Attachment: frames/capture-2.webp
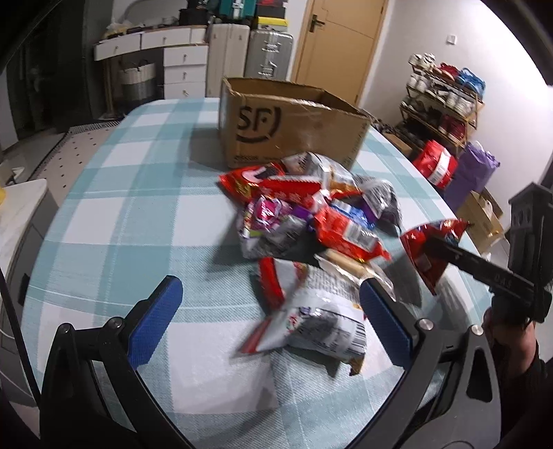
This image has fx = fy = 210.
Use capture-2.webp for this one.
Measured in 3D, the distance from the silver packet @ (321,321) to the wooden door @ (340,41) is 257.5 cm.
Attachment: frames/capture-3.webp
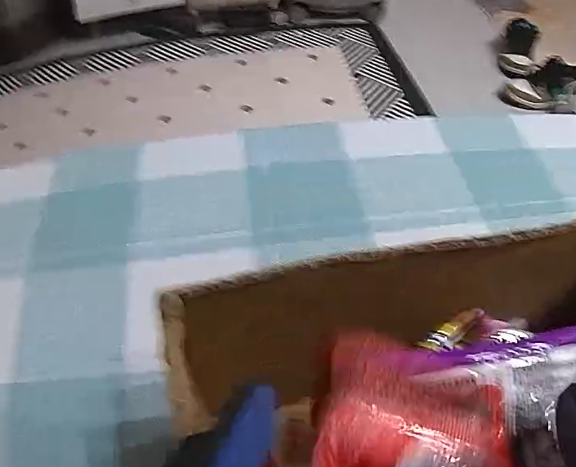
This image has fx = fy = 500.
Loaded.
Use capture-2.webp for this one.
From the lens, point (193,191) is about 24.5 cm away.
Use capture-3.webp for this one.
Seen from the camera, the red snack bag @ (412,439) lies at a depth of 13.7 cm.
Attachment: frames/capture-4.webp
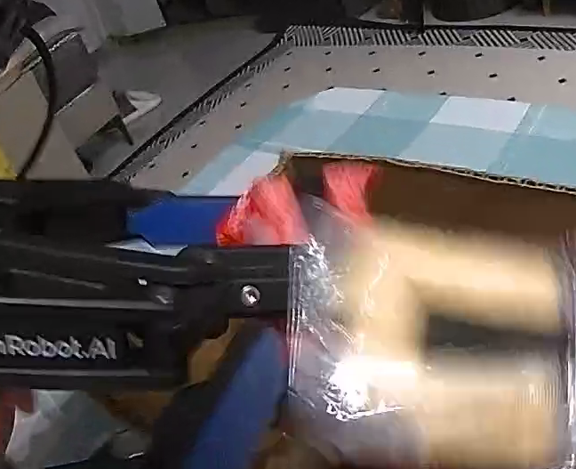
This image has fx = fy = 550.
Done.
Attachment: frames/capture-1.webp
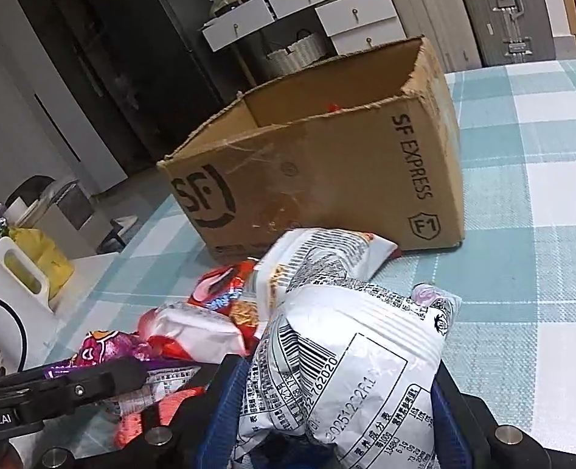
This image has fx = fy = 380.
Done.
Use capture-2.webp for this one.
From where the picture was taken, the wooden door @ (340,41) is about 162.5 cm away.
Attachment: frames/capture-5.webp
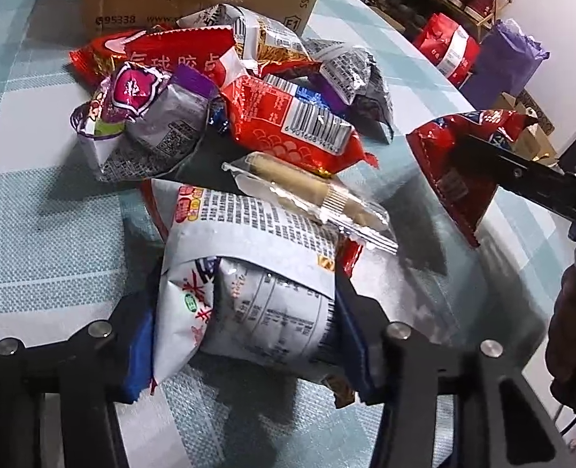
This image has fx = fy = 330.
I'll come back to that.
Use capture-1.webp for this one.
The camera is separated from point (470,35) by 130.8 cm.
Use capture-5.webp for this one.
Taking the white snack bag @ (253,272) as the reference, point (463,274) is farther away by 11.1 cm.
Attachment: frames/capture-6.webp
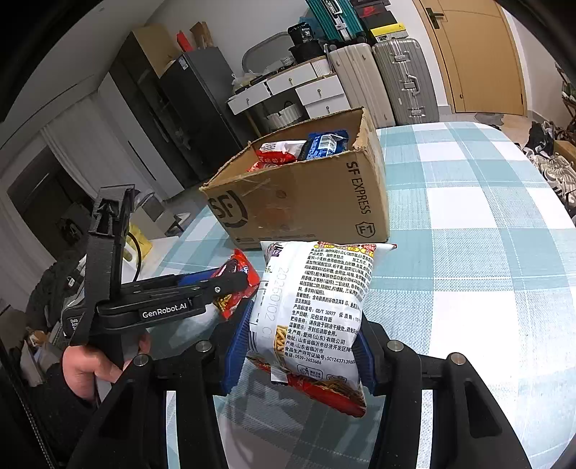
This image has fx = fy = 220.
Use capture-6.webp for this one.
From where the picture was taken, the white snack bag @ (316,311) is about 8.5 cm away.
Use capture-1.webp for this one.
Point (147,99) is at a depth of 226.8 cm.
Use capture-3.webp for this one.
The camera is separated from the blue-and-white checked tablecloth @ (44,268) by 29.6 cm.
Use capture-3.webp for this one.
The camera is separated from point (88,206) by 33.0 cm.
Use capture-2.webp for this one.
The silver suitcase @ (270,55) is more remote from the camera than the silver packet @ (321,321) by 118.5 cm.
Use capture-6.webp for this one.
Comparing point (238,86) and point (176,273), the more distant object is point (238,86).
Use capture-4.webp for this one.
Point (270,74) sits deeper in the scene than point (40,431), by 153.4 cm.
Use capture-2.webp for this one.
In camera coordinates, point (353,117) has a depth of 25.1 cm.
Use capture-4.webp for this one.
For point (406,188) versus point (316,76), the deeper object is point (316,76).
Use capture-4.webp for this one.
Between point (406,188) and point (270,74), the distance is 173.7 cm.
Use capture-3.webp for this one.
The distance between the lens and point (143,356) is 25.4 cm.
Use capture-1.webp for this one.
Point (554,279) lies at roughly 16.1 cm from the camera.
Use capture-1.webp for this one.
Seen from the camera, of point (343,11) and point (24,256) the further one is point (343,11).
